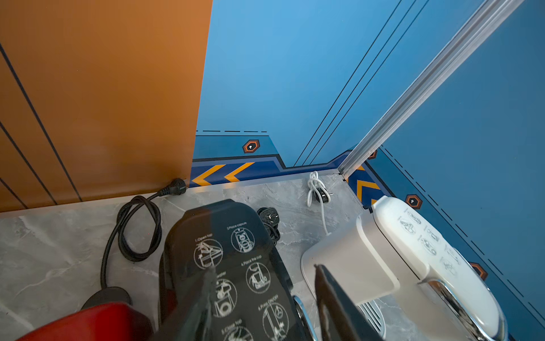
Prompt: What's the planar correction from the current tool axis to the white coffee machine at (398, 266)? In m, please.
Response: Move 0.192 metres to the right and 0.157 metres down.

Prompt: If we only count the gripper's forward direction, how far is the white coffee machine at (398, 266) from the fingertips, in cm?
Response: Looks like 12.5 centimetres.

